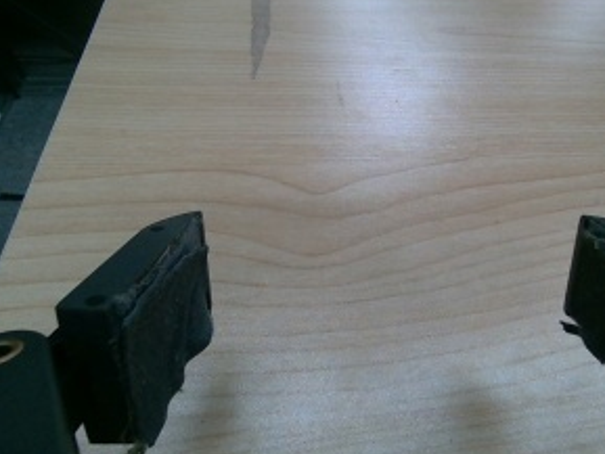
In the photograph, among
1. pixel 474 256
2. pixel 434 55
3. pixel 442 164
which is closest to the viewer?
pixel 474 256

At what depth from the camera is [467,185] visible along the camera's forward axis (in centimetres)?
15.6

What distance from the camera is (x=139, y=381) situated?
71mm

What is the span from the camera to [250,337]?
0.121m

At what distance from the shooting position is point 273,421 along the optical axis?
10.8 cm

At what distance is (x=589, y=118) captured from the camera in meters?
0.181

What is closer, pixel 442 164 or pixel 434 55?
pixel 442 164

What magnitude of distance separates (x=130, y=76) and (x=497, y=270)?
0.519 feet

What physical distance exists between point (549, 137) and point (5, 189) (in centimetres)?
111.9

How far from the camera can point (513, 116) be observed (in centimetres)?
18.1

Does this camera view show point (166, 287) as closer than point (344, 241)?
Yes

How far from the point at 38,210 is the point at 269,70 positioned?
10.3 cm

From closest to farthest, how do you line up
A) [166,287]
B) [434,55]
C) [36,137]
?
[166,287] → [434,55] → [36,137]

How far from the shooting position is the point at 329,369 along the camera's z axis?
11.6 centimetres

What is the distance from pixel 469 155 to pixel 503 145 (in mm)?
16

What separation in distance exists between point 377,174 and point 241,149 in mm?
49

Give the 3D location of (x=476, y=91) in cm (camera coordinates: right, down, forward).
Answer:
(7.5, -5.9, 19.1)

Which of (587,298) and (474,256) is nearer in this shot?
(587,298)

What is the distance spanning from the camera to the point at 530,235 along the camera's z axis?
0.468 feet

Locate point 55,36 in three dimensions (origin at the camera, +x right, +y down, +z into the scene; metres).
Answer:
(-0.593, -0.461, 1.156)

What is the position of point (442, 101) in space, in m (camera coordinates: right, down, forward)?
(0.059, -0.052, 0.185)

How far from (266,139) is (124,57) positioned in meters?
0.078

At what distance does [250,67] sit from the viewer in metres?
0.196
